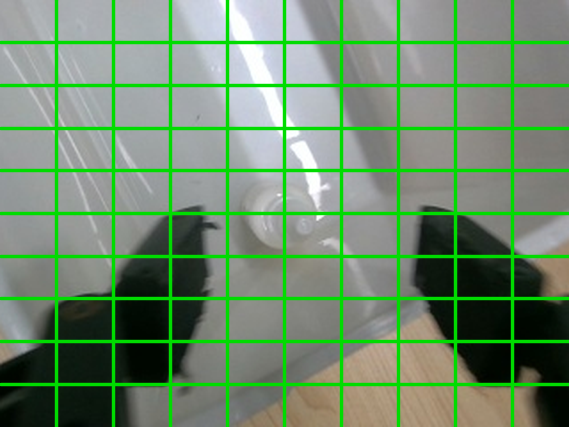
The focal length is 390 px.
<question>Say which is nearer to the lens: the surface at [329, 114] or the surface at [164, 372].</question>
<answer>the surface at [164, 372]</answer>
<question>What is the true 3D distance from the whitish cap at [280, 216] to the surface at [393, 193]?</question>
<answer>2.9 inches</answer>
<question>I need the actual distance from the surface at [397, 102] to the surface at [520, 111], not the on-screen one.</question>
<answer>3.1 inches</answer>
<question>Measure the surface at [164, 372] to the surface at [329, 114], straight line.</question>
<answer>7.2 inches</answer>
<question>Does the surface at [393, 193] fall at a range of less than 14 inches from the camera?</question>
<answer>yes</answer>
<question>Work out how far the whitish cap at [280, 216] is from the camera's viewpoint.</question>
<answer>7.9 inches</answer>
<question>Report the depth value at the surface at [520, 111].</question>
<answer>5.9 inches</answer>
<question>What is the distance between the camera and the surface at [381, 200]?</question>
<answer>9.1 inches</answer>
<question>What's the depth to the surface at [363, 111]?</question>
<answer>9.0 inches</answer>
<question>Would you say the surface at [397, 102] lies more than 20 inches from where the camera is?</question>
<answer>no</answer>
